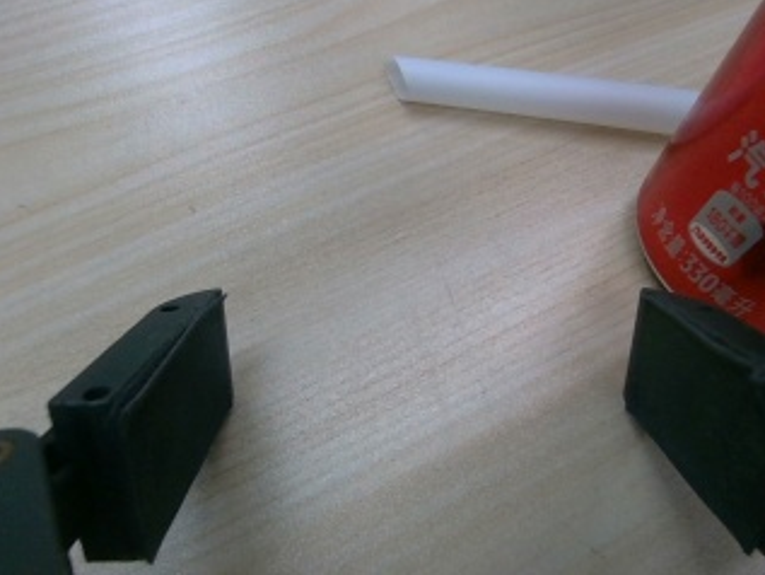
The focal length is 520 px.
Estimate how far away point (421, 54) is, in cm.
15.2
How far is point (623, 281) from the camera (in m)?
0.12
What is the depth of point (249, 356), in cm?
10.5
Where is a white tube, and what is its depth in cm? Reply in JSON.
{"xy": [587, 100], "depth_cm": 13.6}
